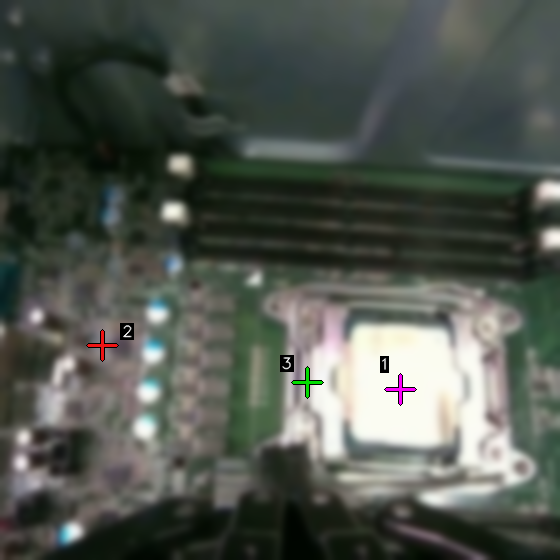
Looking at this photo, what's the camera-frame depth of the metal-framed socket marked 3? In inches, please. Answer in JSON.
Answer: {"value_in": 6.9}
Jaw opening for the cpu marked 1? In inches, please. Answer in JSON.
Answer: {"value_in": 2.0}
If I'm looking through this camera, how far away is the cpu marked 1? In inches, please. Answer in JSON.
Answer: {"value_in": 6.8}
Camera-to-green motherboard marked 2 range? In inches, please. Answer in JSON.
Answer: {"value_in": 7.1}
